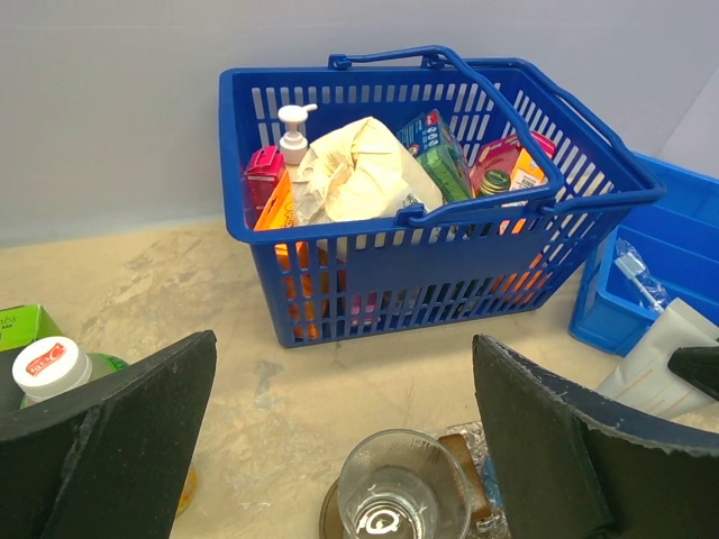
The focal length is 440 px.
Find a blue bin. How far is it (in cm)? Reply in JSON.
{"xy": [418, 268], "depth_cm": 41.0}
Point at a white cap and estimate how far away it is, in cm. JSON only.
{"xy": [51, 367], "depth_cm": 21.3}
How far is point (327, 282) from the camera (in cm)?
40.4
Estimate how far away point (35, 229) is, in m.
0.569
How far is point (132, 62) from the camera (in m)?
0.472
